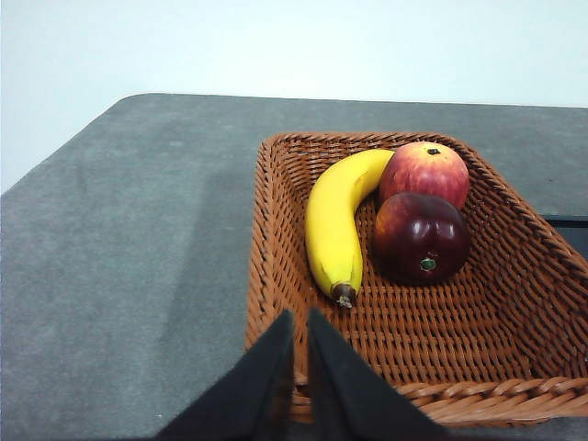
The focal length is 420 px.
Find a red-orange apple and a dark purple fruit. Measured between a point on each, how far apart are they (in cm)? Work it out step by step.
Red-orange apple: at (421, 167), depth: about 31.9 cm
Dark purple fruit: at (421, 236), depth: about 27.0 cm
Difference across the image: about 5.3 cm
Depth difference = 31.9 - 27.0 = 4.9 cm
Total distance = sqrt(difference across the image^2 + depth difference^2) = sqrt(5.3^2 + 4.9^2) = 7.2 cm
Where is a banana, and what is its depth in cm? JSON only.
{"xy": [333, 250], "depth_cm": 27.1}
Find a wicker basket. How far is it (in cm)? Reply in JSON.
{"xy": [484, 346], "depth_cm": 25.4}
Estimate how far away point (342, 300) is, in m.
0.246
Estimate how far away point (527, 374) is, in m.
0.238
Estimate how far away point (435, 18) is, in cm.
64.0
